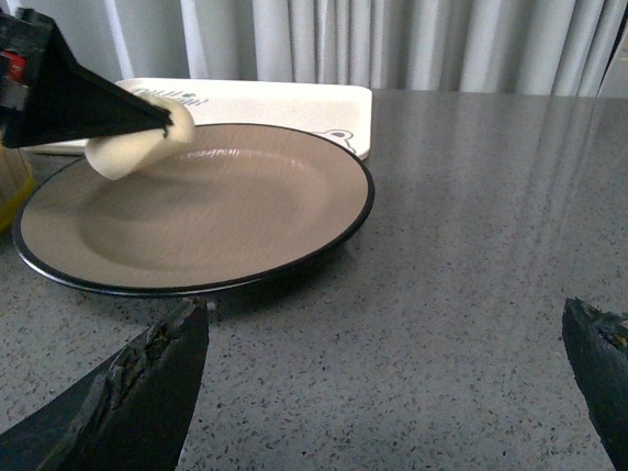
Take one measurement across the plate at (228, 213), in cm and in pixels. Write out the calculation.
True size ≈ 21.2 cm
Edges: (24, 260), (364, 165)
Apparent size = √((364 - 24)² + (260 - 165)²) = 353 px
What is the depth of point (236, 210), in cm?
32.5
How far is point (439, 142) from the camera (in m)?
0.507
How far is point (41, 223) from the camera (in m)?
0.253
